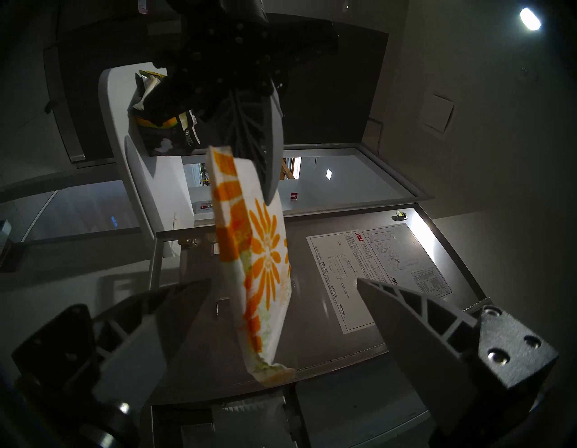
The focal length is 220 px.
1. What's the 3D distance pixel (261,240) to pixel (316,292)?
It comes to 327 millimetres.
2. At what distance from the camera does pixel (261,240) appear?
Roughly 102 millimetres.
3. Which would the camera see as farther away: pixel (268,312) or pixel (137,317)?
It's pixel (268,312).
4. From the camera's point of view, is pixel (301,79) or pixel (316,292) farther away?
I think pixel (301,79).
5. Estimate depth: pixel (388,281).
Looks like 426 millimetres.
6. dist pixel (131,157) to pixel (388,281)?
They're about 542 millimetres apart.
